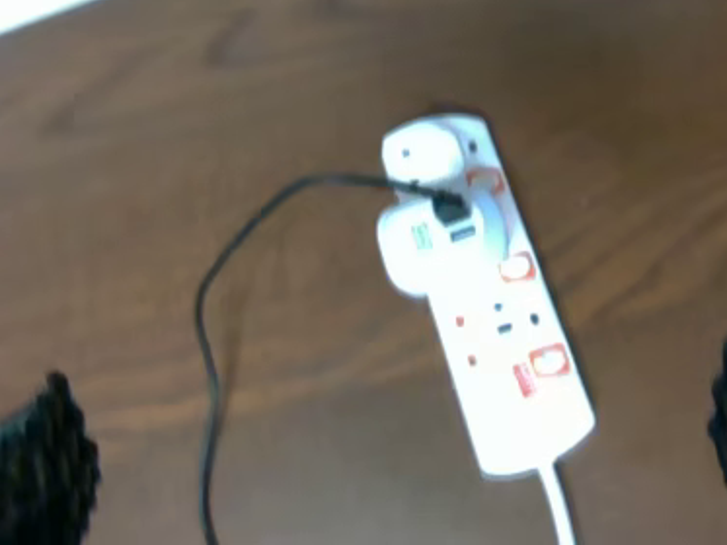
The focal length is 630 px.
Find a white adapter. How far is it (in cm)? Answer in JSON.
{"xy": [457, 254], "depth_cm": 33.4}
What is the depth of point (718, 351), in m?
0.348
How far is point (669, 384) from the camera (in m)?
0.347
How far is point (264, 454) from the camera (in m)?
0.377
